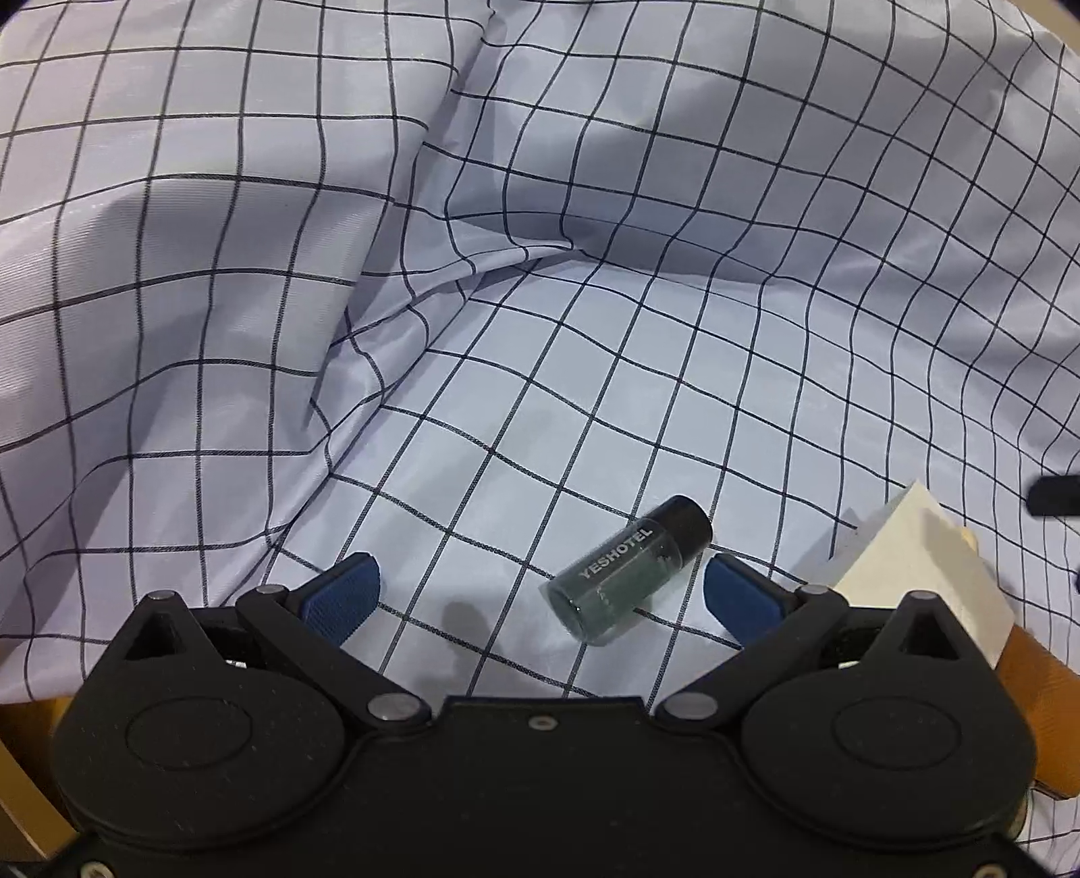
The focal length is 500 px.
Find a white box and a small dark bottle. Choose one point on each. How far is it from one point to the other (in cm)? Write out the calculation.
White box: at (925, 568), depth ≈ 13.6 cm
Small dark bottle: at (628, 571), depth ≈ 18.1 cm
Gap in the image plane ≈ 10.4 cm
Depth gap = 18.1 - 13.6 = 4.5 cm
Distance = √(gap in the image plane² + depth gap²) = √(10.4² + 4.5²) = 11.3 cm
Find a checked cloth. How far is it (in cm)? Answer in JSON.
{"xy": [608, 379], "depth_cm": 25.5}
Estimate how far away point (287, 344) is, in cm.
18.7
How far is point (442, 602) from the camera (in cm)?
18.2
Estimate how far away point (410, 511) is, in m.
0.202
